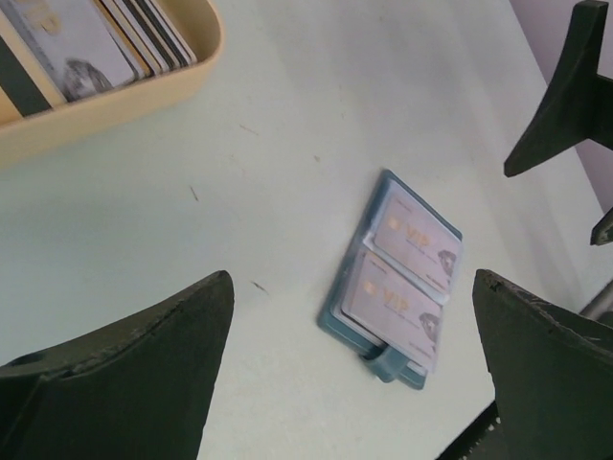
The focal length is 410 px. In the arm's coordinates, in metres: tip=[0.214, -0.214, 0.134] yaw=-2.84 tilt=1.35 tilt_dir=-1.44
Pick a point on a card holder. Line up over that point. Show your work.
Card holder: pixel (3, 129)
Going straight down, the gripper lands at: (224, 330)
Offset right in the picture ≈ -0.120 m
Offset up in the picture ≈ 0.065 m
Picture right, in the arm's axes = (cos(yaw), sin(yaw)) = (cos(-2.84), sin(-2.84)) = (-0.955, -0.297)
Picture up, in the arm's axes = (-sin(yaw), cos(yaw)) = (0.297, -0.955)
Move = offset right × picture right + offset up × picture up = -0.120 × (-0.955, -0.297) + 0.065 × (0.297, -0.955) = (0.134, -0.026) m
New position = tip + move = (0.214, -0.214) + (0.134, -0.026) = (0.348, -0.240) m
Length of the move = √(0.134² + (-0.026)²) = 0.136 m
Already lined up (within 0.02 m)? 0.136 ≥ 0.02, so no
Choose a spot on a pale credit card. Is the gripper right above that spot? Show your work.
Pale credit card: pixel (415, 239)
Going straight down, the gripper lands at: (224, 330)
Offset right in the picture ≈ 0.147 m
Offset up in the picture ≈ 0.088 m
Picture right, in the arm's axes = (cos(yaw), sin(yaw)) = (cos(-2.84), sin(-2.84)) = (-0.955, -0.297)
Picture up, in the arm's axes = (-sin(yaw), cos(yaw)) = (0.297, -0.955)
Move = offset right × picture right + offset up × picture up = 0.147 × (-0.955, -0.297) + 0.088 × (0.297, -0.955) = (-0.114, -0.128) m
New position = tip + move = (0.214, -0.214) + (-0.114, -0.128) = (0.100, -0.342) m
Length of the move = √((-0.114)² + (-0.128)²) = 0.171 m
Lined up (within 0.02 m)? 0.171 ≥ 0.02, so no
